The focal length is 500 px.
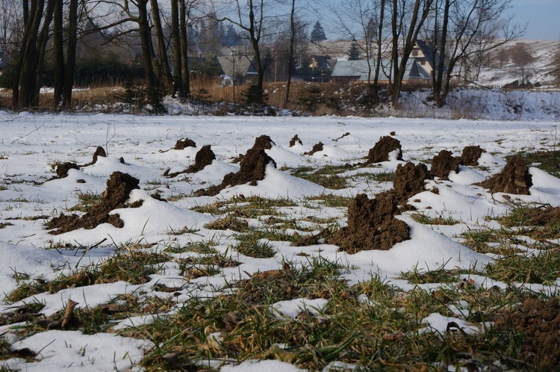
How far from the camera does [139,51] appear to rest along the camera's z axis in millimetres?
54344

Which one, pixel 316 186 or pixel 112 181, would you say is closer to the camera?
pixel 112 181

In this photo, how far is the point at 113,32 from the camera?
2614 cm

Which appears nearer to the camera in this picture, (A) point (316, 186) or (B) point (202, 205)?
(B) point (202, 205)

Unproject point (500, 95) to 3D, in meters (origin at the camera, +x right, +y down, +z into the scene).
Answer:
(15.65, -6.43, 35.72)

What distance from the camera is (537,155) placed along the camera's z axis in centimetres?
1012

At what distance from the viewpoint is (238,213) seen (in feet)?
15.8

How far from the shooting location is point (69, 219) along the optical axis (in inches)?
171

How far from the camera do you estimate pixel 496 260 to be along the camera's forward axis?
3195 mm

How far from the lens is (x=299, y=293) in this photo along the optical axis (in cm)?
265

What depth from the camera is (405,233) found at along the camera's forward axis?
3518 millimetres

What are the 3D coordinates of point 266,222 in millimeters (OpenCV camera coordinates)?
(-117, 330, 4496)

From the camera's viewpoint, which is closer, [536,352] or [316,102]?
[536,352]

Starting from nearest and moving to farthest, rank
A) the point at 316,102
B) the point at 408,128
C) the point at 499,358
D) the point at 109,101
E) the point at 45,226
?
1. the point at 499,358
2. the point at 45,226
3. the point at 408,128
4. the point at 109,101
5. the point at 316,102

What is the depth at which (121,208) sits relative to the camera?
175 inches

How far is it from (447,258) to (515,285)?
552 millimetres

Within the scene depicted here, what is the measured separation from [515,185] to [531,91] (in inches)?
1428

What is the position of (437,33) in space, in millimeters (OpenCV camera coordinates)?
(10316, -9975, 32906)

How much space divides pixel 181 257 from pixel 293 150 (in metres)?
7.95

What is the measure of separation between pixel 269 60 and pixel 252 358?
99.6ft

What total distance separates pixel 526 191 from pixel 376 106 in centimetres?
2556

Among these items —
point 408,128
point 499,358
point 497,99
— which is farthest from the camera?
point 497,99

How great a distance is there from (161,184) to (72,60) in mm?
16115
